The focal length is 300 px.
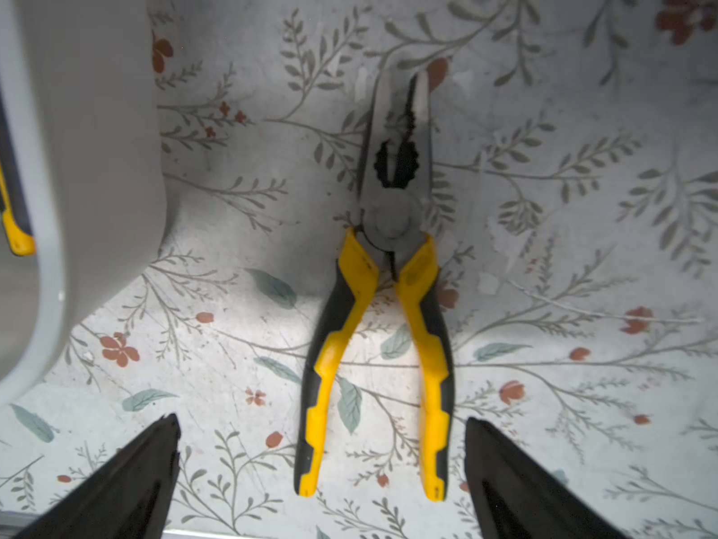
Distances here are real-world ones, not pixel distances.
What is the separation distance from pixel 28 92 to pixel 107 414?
0.518 ft

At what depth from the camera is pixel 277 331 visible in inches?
5.36

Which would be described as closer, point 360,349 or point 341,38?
point 341,38

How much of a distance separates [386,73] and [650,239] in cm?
11.9

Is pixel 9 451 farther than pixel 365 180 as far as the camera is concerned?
Yes

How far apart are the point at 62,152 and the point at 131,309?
0.094 meters

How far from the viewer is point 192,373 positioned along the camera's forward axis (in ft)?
0.462

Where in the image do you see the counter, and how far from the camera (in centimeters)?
[561,233], 13.0 centimeters

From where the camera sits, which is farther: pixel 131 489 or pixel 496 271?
pixel 496 271

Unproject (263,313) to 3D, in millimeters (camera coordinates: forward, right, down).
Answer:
(133, -44, 18)

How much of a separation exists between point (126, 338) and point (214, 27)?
13.1cm

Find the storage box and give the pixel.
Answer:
[94,140]

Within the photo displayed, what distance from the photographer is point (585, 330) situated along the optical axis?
0.468ft

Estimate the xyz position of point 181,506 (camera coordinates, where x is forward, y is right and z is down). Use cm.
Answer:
(16.6, -10.3, 12.8)

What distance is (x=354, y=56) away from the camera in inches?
4.17

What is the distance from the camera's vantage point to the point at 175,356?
13.7 centimetres

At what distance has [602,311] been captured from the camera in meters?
0.140

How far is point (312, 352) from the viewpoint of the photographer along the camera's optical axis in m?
0.123

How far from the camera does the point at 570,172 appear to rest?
123mm
